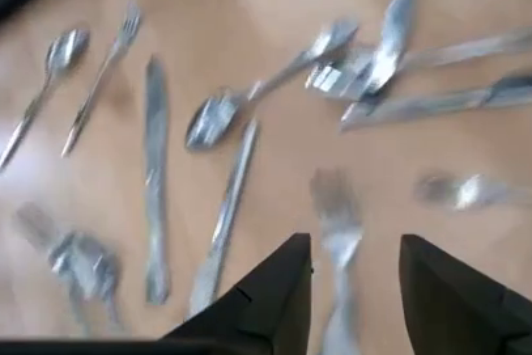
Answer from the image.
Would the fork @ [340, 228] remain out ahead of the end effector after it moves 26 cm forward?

No.

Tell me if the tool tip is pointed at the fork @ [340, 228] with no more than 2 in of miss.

No.

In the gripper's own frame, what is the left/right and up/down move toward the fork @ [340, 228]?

0.5 cm to the right, 9.2 cm down.

